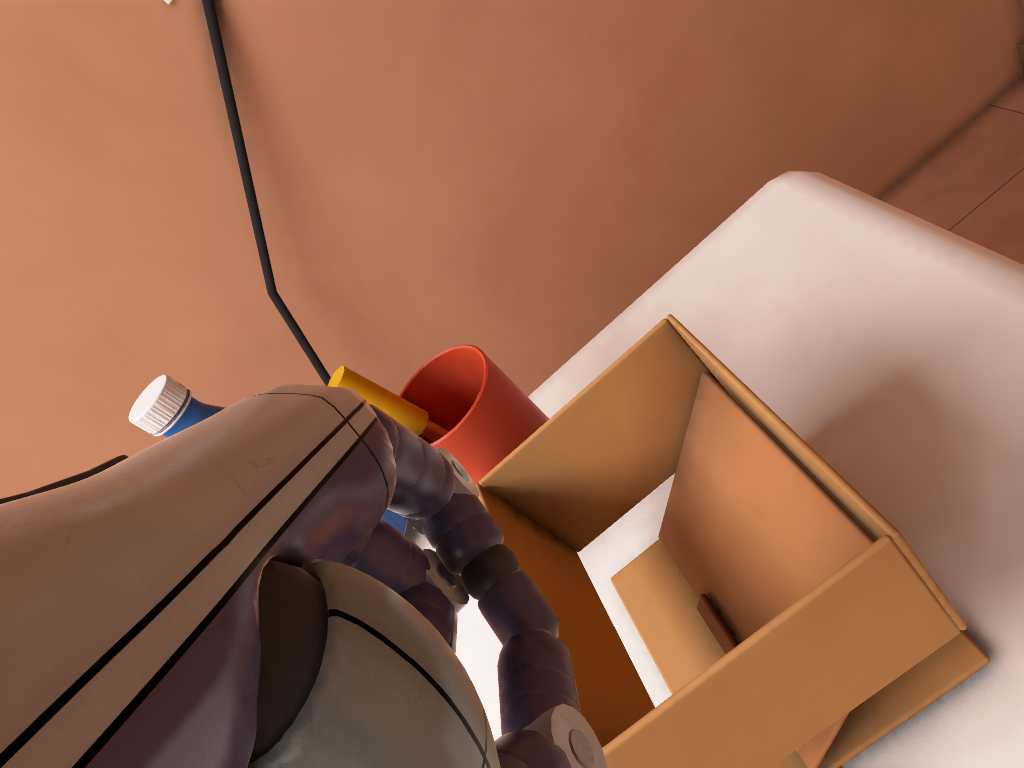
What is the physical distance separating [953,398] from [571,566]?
8.65 inches

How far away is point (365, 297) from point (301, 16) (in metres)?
0.484

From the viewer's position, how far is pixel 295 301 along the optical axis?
1302mm

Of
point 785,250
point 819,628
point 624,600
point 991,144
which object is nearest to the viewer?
point 819,628

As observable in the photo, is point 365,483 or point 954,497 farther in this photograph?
point 954,497

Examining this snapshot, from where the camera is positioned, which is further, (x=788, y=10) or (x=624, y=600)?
(x=788, y=10)

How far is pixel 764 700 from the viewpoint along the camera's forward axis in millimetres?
247

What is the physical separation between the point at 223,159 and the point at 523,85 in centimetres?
52.0

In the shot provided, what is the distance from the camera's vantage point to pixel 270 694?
0.073 meters

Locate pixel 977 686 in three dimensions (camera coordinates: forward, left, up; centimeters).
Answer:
(29.3, -19.6, -12.7)

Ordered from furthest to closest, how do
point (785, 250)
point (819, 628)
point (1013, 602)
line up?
point (785, 250) → point (1013, 602) → point (819, 628)

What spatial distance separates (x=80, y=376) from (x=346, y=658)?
1406 mm

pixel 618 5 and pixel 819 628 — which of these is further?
pixel 618 5

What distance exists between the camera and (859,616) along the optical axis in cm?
23.4

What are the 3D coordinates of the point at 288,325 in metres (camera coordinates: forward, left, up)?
(1.217, 0.391, 0.102)

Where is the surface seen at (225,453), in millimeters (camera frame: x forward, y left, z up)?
(89, 37, -9)

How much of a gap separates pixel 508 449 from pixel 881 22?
4.585 ft

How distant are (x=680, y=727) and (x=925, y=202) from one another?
1587 millimetres

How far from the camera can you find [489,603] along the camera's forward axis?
15.5 centimetres

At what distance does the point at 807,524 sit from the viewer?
29.0 cm

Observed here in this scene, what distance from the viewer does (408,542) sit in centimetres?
15.7

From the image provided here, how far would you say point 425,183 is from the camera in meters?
1.255

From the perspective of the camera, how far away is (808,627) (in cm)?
22.8
